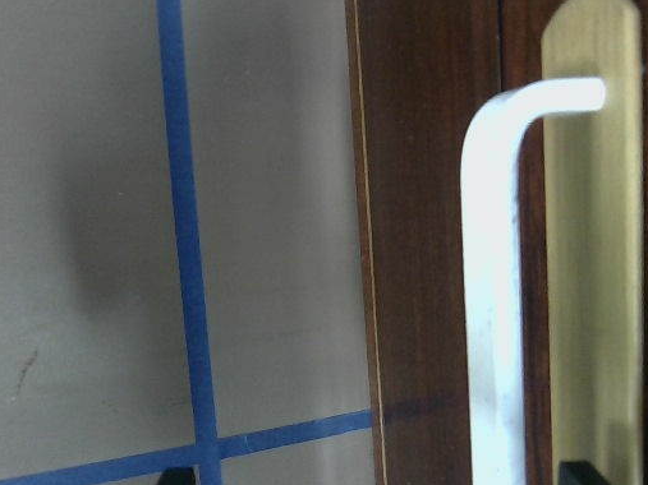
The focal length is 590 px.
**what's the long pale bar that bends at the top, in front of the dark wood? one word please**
handle

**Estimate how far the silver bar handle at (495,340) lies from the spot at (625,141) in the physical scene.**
0.053 m

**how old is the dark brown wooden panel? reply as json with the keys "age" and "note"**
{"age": null, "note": "can't tell how old it is from a photo"}

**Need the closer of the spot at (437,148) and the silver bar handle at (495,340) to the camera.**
The silver bar handle at (495,340)

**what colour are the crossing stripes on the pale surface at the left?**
bright blue

